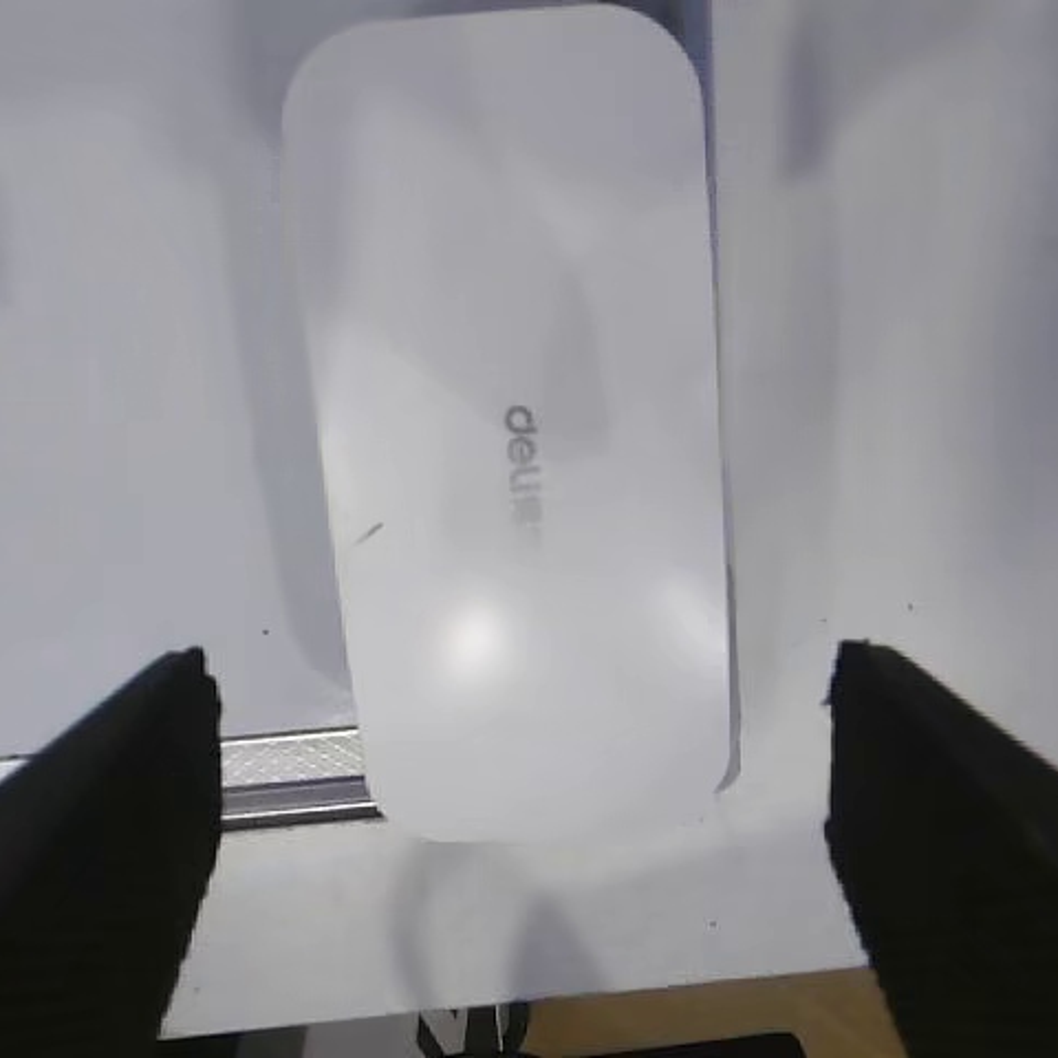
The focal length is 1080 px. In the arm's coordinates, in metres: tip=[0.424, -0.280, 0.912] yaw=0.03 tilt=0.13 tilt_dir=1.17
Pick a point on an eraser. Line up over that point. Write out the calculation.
Eraser: pixel (510, 422)
Going straight down, the gripper lands at: (497, 547)
Gap right in the image ≈ 0.003 m
Gap up in the image ≈ 0.020 m
Image right, in the arm's axes = (cos(yaw), sin(yaw)) = (cos(0.03), sin(0.03)) = (1.000, 0.030)
Image up, in the arm's axes = (-sin(yaw), cos(yaw)) = (-0.030, 1.000)
Move = gap right × image right + gap up × image up = 0.003 × (1.000, 0.030) + 0.020 × (-0.030, 1.000) = (0.002, 0.020) m
Target = tip + move = (0.424, -0.280) + (0.002, 0.020) = (0.426, -0.260) m
Length of the move = √(0.002² + 0.020²) = 0.02010 m
Lined up before the move (within 0.02 m)? 0.02010 ≥ 0.02, so no
